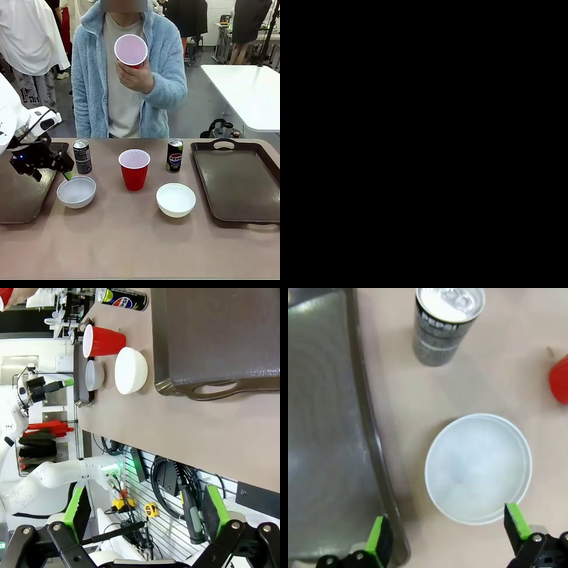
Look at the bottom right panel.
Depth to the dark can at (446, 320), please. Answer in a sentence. The dark can at (446, 320) sits 0.139 metres from the camera.
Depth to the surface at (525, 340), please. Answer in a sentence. The surface at (525, 340) sits 0.269 metres from the camera.
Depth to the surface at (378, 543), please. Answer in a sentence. The surface at (378, 543) sits 0.096 metres from the camera.
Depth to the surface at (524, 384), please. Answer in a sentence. The surface at (524, 384) sits 0.270 metres from the camera.
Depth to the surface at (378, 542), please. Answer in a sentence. The surface at (378, 542) sits 0.098 metres from the camera.
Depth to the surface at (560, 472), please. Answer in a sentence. The surface at (560, 472) sits 0.278 metres from the camera.
